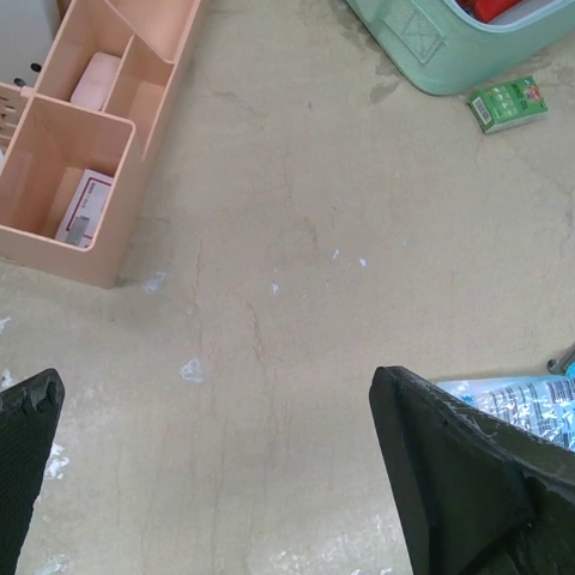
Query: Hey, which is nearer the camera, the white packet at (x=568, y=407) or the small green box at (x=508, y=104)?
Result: I'd say the white packet.
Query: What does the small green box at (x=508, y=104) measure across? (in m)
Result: 0.037 m or so.
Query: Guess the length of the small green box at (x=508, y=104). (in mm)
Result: close to 59 mm
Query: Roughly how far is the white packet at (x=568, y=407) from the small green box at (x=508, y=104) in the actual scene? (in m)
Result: Best guess: 0.243 m.
